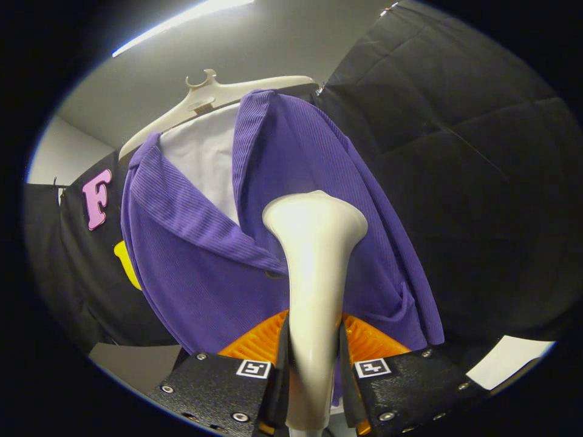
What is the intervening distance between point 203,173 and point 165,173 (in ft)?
0.155

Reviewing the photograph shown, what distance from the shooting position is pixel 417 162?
0.532 m

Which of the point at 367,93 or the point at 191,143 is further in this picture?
the point at 367,93

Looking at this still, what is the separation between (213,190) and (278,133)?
0.091m

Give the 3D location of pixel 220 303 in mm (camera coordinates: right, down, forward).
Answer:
(-74, 96, 176)

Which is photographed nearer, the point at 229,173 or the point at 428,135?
the point at 229,173

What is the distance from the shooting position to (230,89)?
21.4 centimetres

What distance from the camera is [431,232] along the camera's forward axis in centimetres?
54.8

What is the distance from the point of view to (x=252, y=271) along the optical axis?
0.178 meters

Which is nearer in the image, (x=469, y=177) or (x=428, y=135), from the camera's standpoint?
(x=469, y=177)

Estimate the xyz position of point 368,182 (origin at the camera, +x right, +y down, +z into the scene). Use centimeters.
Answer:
(6.8, -3.7, 16.7)

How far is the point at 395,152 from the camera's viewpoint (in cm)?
61.1

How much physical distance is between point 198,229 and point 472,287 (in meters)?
0.741

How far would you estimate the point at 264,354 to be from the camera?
0.249 ft

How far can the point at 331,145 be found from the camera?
6.62 inches

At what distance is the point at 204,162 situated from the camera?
193mm

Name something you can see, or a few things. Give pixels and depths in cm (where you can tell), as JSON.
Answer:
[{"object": "booth wall", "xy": [464, 181], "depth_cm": 38.7}, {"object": "garment steamer", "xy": [311, 274], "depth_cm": 11.5}, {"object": "pale hanger", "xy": [209, 99]}, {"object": "purple ribbed jacket", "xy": [203, 274], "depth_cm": 17.6}, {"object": "strip light", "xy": [208, 8]}]

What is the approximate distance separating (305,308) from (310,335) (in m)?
0.019
